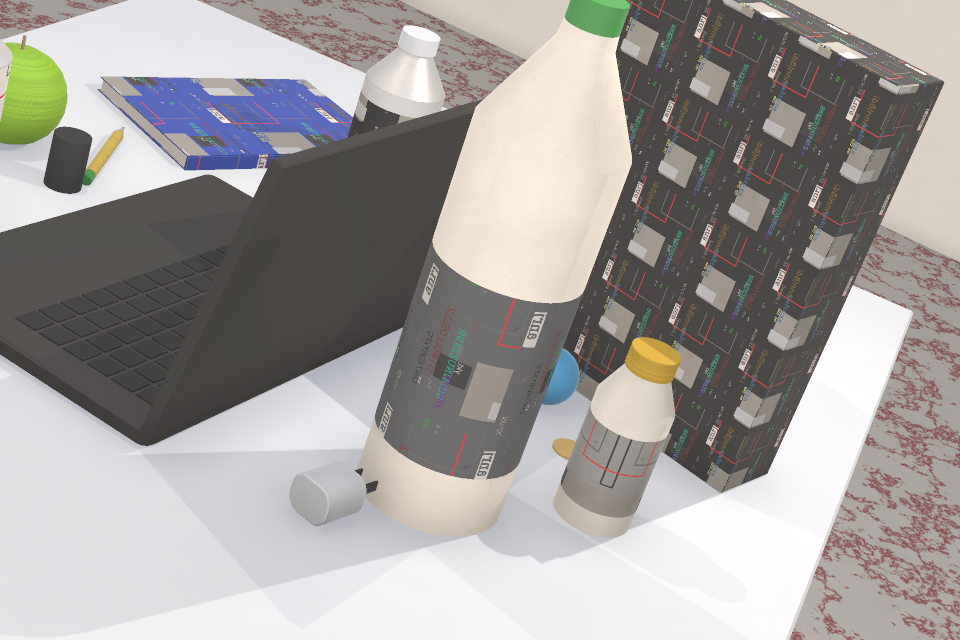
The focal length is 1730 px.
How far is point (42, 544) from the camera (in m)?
0.863
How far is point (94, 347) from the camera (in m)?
1.019
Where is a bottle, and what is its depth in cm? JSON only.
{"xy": [502, 280], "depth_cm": 90.7}
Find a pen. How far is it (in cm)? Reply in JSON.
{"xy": [103, 156], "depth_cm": 126.3}
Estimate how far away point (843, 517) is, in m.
3.021
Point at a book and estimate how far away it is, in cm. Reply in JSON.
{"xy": [228, 118], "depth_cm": 138.9}
